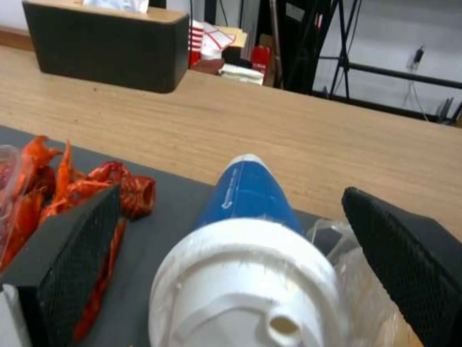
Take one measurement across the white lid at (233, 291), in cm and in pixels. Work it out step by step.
Physical span ≈ 7.5 cm
Opposite edges: (151, 291), (338, 291)
Span in the image = 338 − 151 = 187 px
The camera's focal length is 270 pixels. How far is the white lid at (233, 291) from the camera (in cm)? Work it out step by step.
Depth = focal length × physical span / span in the image = 270 × 7.5 / 187 = 10.8 cm
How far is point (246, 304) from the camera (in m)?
0.099
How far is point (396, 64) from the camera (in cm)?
224.4
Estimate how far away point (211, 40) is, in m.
0.928
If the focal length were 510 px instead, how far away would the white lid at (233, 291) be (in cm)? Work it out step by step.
Depth = focal length × physical span / span in the image = 510 × 7.5 / 187 = 20.5 cm
